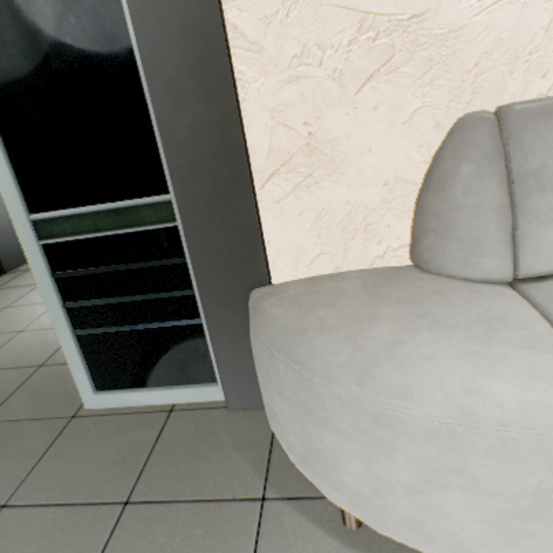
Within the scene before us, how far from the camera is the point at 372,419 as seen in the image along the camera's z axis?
99cm

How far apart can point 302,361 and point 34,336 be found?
2589 mm

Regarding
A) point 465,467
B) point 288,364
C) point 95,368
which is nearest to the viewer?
point 465,467

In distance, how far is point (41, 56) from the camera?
1563mm

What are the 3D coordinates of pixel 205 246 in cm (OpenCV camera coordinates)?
(-27, -11, 167)

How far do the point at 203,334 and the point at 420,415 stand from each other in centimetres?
119

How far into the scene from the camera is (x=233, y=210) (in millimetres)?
1601

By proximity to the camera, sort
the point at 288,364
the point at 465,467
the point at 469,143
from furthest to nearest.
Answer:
the point at 469,143
the point at 288,364
the point at 465,467

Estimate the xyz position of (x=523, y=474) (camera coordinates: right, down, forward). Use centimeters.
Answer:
(48, 38, 86)

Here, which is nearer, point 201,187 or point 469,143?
point 469,143

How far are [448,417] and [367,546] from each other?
633 millimetres

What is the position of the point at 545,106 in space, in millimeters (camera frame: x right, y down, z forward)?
(771, -487, 1265)

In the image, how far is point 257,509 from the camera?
145 cm

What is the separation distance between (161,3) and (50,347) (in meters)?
2.27

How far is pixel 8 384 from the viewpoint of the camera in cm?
248

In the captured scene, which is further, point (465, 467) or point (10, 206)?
point (10, 206)

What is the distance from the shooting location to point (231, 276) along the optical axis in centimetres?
170

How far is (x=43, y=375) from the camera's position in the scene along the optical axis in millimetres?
2524

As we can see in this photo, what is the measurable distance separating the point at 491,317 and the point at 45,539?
158 cm

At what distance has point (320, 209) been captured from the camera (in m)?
1.60

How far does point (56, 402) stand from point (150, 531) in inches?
42.6

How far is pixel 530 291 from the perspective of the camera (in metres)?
1.26

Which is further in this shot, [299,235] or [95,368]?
[95,368]
